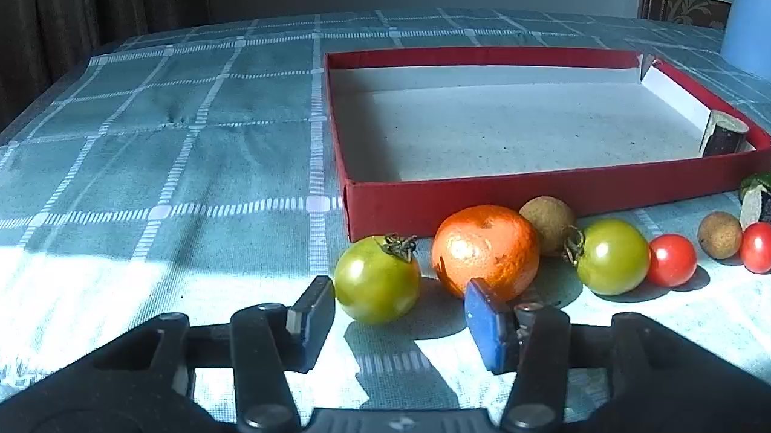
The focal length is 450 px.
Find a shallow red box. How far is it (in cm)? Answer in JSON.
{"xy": [564, 190], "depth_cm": 20.8}
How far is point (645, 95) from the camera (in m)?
0.380
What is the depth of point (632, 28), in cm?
65.2
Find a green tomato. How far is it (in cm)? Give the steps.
Position in the image: (377, 279)
Opposite edges: (373, 235), (382, 323)
Apparent size = √((382 - 373)² + (323 - 235)²) = 88 px
True size ≈ 3.1 cm
Distance = focal length × true size / apparent size = 450 × 3.1 / 88 = 15.9 cm
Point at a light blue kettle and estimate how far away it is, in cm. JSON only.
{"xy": [767, 9], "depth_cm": 46.3}
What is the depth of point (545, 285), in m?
0.188
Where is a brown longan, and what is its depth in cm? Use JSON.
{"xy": [549, 220], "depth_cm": 19.0}
